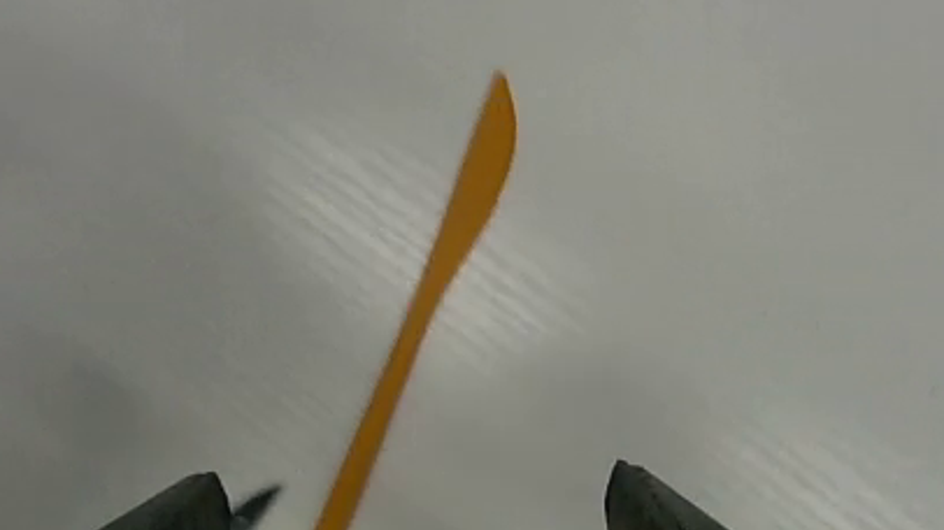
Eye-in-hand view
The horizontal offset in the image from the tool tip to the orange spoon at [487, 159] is 1.8 centimetres to the right.
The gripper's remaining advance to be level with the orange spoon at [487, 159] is 14.5 centimetres.
